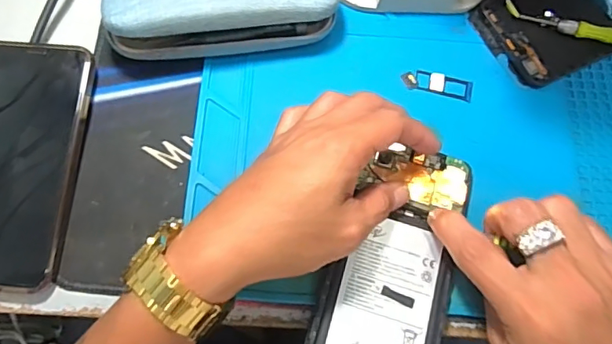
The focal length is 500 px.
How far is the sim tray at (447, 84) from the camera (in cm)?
35.5
